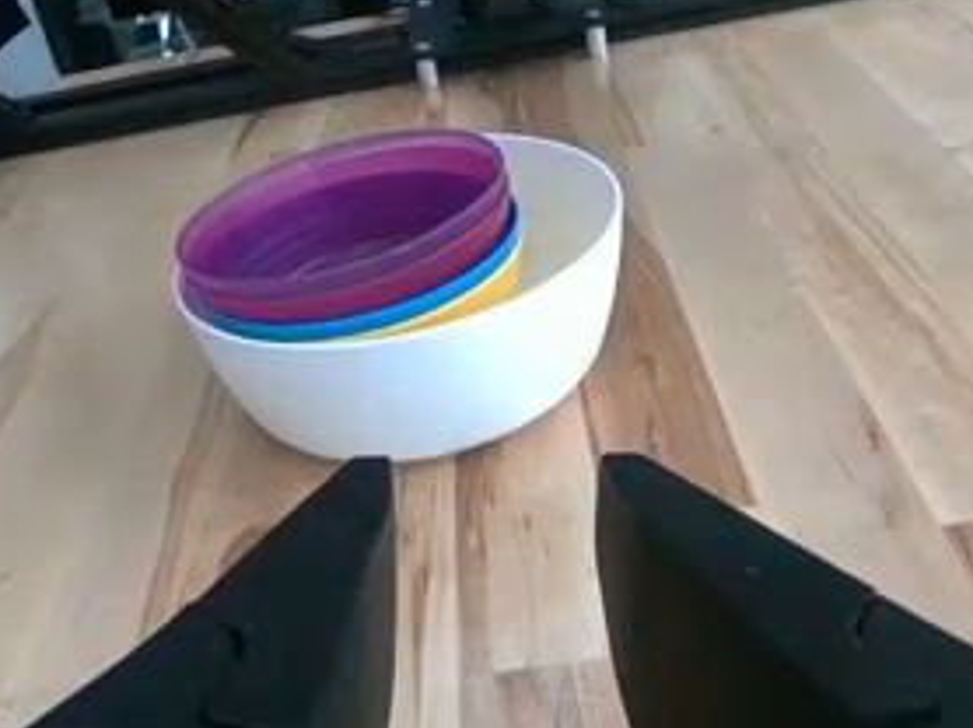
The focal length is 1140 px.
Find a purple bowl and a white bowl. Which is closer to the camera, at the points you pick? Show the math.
Purple bowl: at (337, 232), depth ≈ 44.1 cm
White bowl: at (418, 393), depth ≈ 34.4 cm
Comparison: 34.4 < 44.1
Closer: white bowl
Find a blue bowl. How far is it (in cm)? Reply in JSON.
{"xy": [292, 334], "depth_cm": 34.6}
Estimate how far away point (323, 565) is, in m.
0.08
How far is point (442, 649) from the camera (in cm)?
30.1
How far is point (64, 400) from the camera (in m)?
0.46
